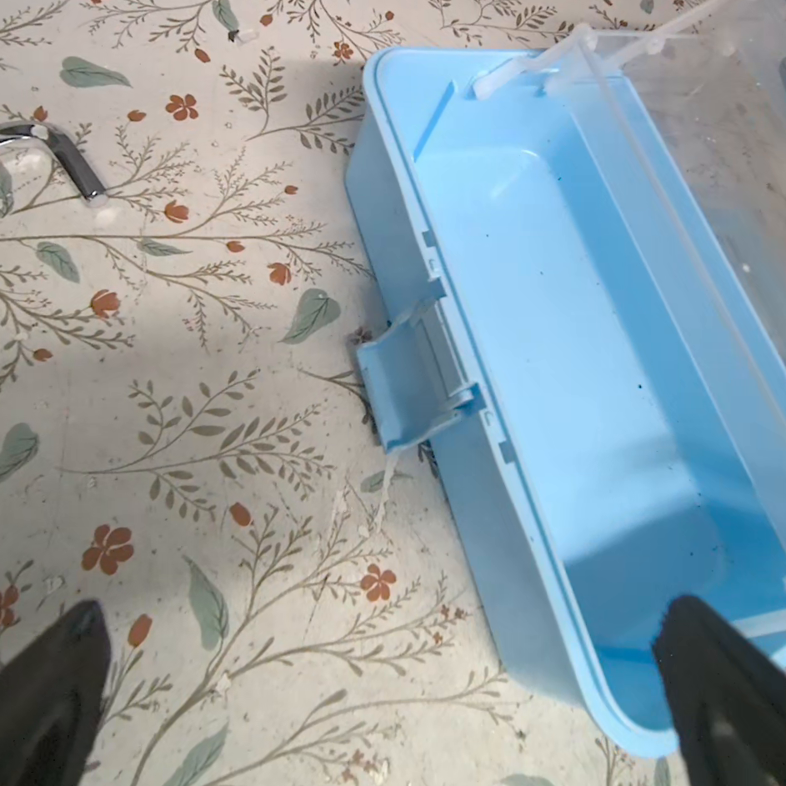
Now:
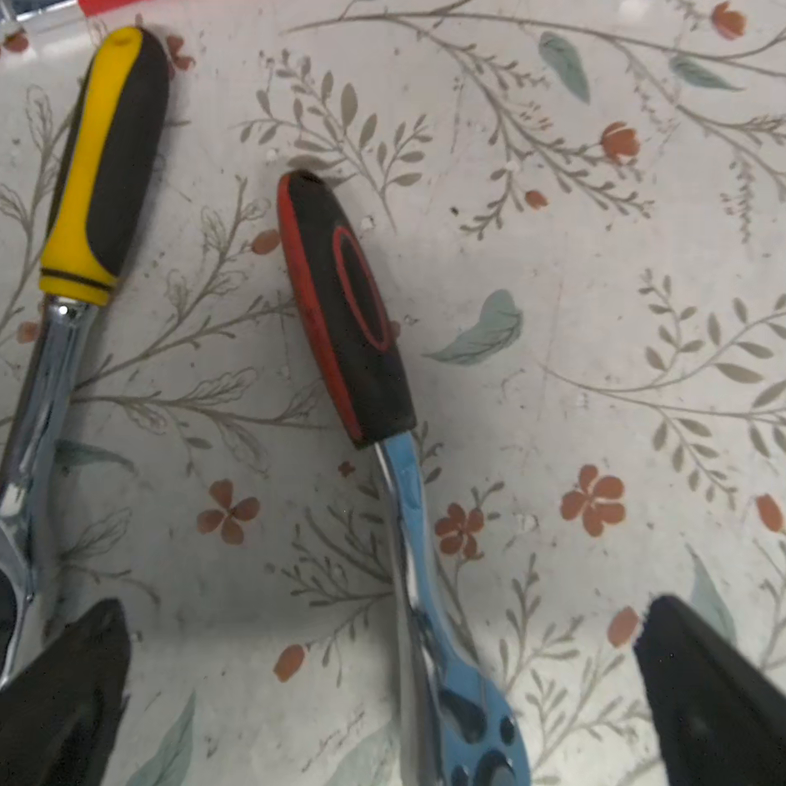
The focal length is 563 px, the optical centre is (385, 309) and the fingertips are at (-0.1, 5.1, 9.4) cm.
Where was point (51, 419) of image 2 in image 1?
out of view
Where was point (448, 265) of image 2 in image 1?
out of view
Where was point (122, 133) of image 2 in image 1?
out of view
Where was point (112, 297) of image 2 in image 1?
out of view
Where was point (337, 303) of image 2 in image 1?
out of view
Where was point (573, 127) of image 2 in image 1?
[68, 300]
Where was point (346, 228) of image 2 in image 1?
out of view
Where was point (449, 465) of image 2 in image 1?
out of view
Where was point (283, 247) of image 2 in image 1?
out of view
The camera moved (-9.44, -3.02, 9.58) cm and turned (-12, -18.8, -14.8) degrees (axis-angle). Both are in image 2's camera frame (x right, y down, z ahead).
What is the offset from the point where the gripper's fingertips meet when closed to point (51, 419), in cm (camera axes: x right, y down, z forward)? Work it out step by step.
In image 1: out of view, so can't triangulate
Depth ≈ 13.0 cm
Right of the camera = (x - centre x) · depth / focal length = (51 - 385) · 13.0 / 563 = -7.7 cm
Down from the camera = (y - centre y) · depth / focal length = (419 - 309) · 13.0 / 563 = 2.5 cm
From the fingertips = (right, down, depth) - fingertips = (-7.7, 2.5, 13.0) - (-0.1, 5.1, 9.4) = (-7.6, -2.6, 3.6) cm
Between the fingers? no
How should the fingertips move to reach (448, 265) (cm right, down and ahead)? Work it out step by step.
In image 1: out of view, so can't triangulate
Depth ≈ 15.2 cm
Right of the camera = (x - centre x) · depth / focal length = (448 - 385) · 15.2 / 563 = 1.7 cm
Down from the camera = (y - centre y) · depth / focal length = (265 - 309) · 15.2 / 563 = -1.2 cm
From the fingertips = (right, down, depth) - fingertips = (1.7, -1.2, 15.2) - (-0.1, 5.1, 9.4) = (1.8, -6.3, 5.8) cm
Between the fingers? no
